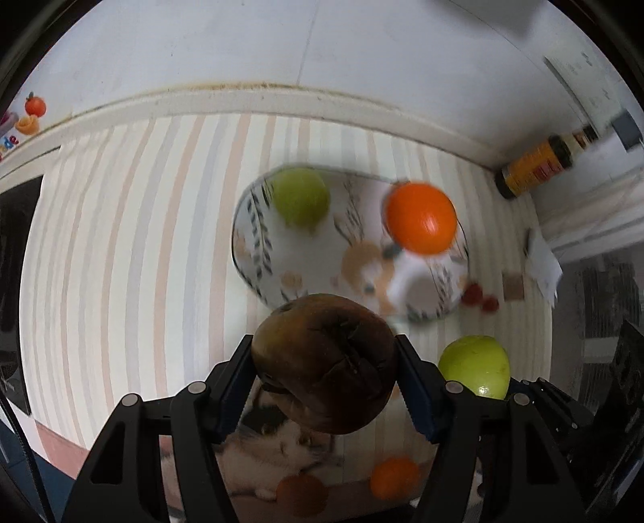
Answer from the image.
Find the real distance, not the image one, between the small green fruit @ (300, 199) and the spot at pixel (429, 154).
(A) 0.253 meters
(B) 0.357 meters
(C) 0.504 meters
A
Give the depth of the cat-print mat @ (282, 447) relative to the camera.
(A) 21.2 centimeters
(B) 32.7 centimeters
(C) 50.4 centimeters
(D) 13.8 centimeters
A
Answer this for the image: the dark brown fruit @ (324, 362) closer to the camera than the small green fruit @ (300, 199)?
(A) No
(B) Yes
B
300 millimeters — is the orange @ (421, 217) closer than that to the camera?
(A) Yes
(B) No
A
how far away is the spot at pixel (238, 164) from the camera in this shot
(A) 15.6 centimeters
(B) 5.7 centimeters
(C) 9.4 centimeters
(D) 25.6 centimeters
D
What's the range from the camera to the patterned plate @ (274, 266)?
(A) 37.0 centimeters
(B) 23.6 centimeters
B
